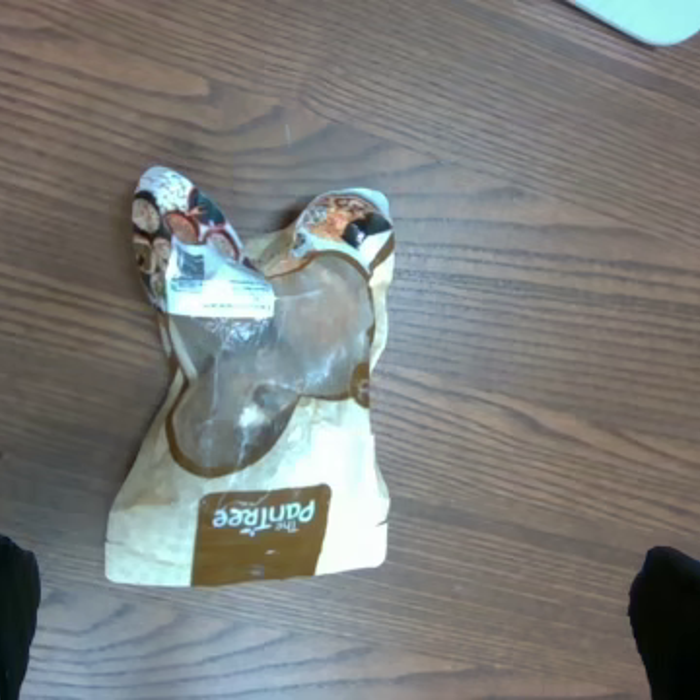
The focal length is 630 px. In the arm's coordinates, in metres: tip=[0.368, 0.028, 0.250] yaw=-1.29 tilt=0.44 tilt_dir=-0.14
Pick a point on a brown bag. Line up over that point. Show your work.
Brown bag: pixel (259, 417)
Where the gripper would land: (241, 396)
Gap right in the picture ≈ 0.009 m
Gap up in the picture ≈ -0.010 m
Picture right, in the arm's axes = (cos(yaw), sin(yaw)) = (cos(-1.29), sin(-1.29)) = (0.277, -0.961)
Picture up, in the arm's axes = (-sin(yaw), cos(yaw)) = (0.961, 0.277)
Move = gap right · picture right + gap up · picture up = 0.009 · (0.277, -0.961) + (-0.010) · (0.961, 0.277) = (-0.007, -0.011) m
Goal = tip + move = (0.368, 0.028) + (-0.007, -0.011) = (0.361, 0.017) m
Length of the move = √((-0.007)² + (-0.011)²) = 0.013 m
Lined up before moving (within 0.02 m)? 0.013 < 0.02, so yes
